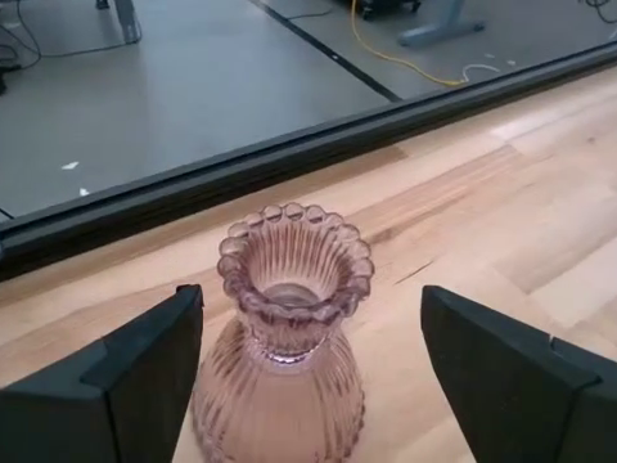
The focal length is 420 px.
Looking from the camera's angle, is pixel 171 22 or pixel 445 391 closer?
pixel 445 391

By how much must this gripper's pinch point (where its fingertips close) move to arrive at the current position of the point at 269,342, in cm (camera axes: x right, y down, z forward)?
(-1.3, 1.0, 0.2)

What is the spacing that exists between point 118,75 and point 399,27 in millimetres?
1723

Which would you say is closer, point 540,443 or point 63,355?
point 540,443

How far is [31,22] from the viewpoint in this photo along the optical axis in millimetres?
2344

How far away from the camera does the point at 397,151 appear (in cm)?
29.7

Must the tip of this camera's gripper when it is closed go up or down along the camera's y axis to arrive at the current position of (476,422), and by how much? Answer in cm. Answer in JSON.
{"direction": "down", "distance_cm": 1.8}

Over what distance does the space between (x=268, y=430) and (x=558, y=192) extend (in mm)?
247

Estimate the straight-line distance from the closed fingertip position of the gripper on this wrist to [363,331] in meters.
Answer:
0.093

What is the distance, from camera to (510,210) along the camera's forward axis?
264 mm

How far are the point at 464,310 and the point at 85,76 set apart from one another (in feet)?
7.695

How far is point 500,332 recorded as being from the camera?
0.260ft

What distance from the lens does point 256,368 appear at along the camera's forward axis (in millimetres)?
126

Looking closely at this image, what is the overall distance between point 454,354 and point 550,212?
0.698ft

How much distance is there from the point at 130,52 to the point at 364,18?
1.475 meters

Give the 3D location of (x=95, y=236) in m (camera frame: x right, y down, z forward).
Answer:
(-0.112, 0.002, 0.210)

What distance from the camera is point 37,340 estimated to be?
0.571 ft

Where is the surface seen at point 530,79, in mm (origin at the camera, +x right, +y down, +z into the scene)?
(184, -127, 360)

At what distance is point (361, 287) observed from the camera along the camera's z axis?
10.2cm

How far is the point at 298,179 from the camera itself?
26.6 cm

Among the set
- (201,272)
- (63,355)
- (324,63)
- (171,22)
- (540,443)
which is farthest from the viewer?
(171,22)

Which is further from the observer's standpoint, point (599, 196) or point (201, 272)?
point (599, 196)

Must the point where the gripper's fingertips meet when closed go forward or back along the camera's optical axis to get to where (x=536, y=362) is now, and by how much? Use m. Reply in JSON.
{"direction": "back", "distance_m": 0.041}

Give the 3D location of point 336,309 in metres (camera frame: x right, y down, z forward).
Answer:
(0.006, 0.018, 0.098)

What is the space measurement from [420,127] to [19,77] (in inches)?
90.23

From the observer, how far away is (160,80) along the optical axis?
6.610ft

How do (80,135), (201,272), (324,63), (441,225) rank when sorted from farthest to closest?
(324,63)
(80,135)
(441,225)
(201,272)
